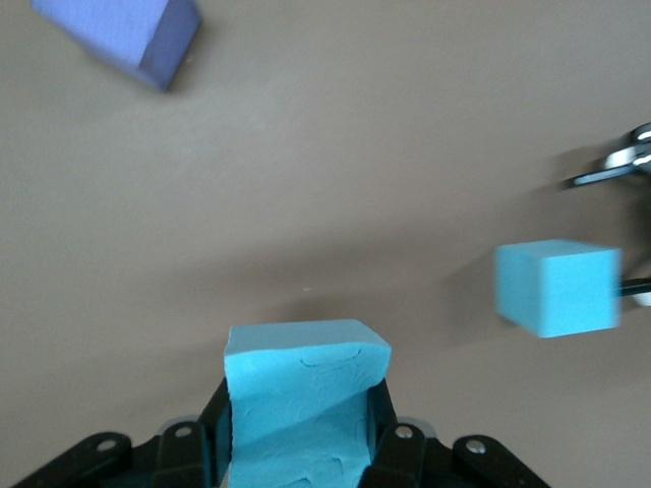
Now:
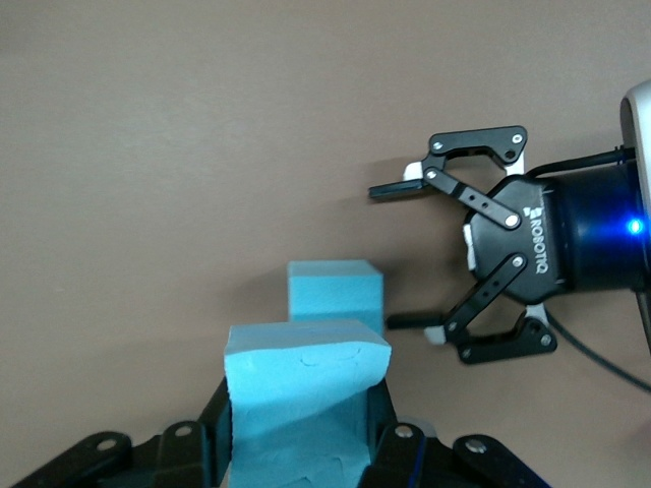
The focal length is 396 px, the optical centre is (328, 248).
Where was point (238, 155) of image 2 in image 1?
[451, 156]
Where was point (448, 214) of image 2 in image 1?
[620, 193]
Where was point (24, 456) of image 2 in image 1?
hidden
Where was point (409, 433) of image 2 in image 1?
on the gripper
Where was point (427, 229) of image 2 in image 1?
[604, 208]
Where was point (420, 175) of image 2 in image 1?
[627, 161]
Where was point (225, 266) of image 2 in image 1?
[442, 256]
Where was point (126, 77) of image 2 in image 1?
[357, 94]
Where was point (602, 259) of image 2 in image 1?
out of view
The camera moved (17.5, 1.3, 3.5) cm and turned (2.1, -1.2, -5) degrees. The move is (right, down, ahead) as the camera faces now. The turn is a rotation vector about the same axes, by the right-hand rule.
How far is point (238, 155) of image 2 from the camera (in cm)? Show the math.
In image 1: (451, 156)
Lens distortion: small
Without the rotation = (451, 156) rotated by (-2.1, 1.2, 5) degrees = (466, 182)
Shift in x = 466 − 238 = 228 px
Pixels from centre = 466 − 328 = 138 px
Depth = (focal length × move right − pixels from centre × move ahead) ÷ shift = (396 × 17.5 − 138 × 3.5) ÷ 228 = (6930 − 483) ÷ 228 = 6447 ÷ 228 = 28.3 cm
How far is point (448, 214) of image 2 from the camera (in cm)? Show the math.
In image 1: (620, 193)
Lens distortion: small
Without the rotation = (620, 193) rotated by (-2.1, 1.2, 5) degrees = (635, 233)
Shift in x = 635 − 448 = 187 px
Pixels from centre = 635 − 328 = 307 px
Depth = (focal length × move right − pixels from centre × move ahead) ÷ shift = (396 × 17.5 − 307 × 3.5) ÷ 187 = (6930 − 1074.5) ÷ 187 = 5855.5 ÷ 187 = 31.3 cm
